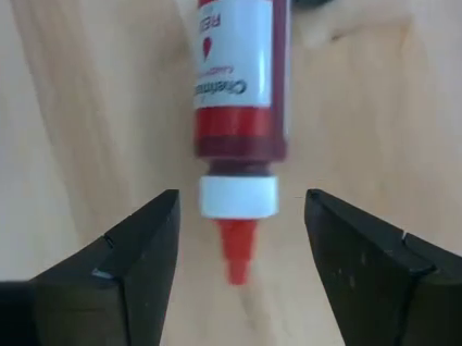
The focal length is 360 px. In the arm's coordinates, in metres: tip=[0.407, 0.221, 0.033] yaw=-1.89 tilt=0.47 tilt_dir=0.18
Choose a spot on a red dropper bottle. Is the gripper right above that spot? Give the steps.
Red dropper bottle: pixel (240, 83)
Going straight down, the gripper lands at: (254, 205)
Error right in the picture ≈ -0.004 m
Error up in the picture ≈ 0.040 m
Picture right, in the arm's axes = (cos(yaw), sin(yaw)) = (cos(-1.89), sin(-1.89)) = (-0.314, -0.949)
Picture up, in the arm's axes = (-sin(yaw), cos(yaw)) = (0.949, -0.314)
Move = error right × picture right + error up × picture up = -0.004 × (-0.314, -0.949) + 0.040 × (0.949, -0.314) = (0.039, -0.009) m
Goal = tip + move = (0.407, 0.221) + (0.039, -0.009) = (0.446, 0.212) m
Length of the move = √(0.039² + (-0.009)²) = 0.040 m
Lined up (within 0.02 m)? 0.040 ≥ 0.02, so no
